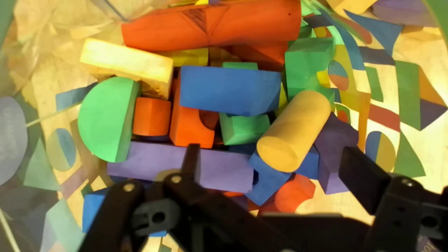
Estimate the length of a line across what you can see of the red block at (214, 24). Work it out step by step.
Actual size ≈ 15.2 cm
Edges: (122, 32), (300, 17)
Apparent size = √((300 − 122)² + (32 − 17)²) = 179 px
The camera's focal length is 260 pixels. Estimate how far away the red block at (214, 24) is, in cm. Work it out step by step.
Distance = focal length × actual size / apparent size = 260 × 15.2 / 179 = 22.1 cm
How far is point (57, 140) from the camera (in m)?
0.219
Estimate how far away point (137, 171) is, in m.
0.265
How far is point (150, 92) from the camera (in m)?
0.264
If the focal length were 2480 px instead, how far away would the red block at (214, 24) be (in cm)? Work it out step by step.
Distance = focal length × actual size / apparent size = 2480 × 15.2 / 179 = 210.6 cm
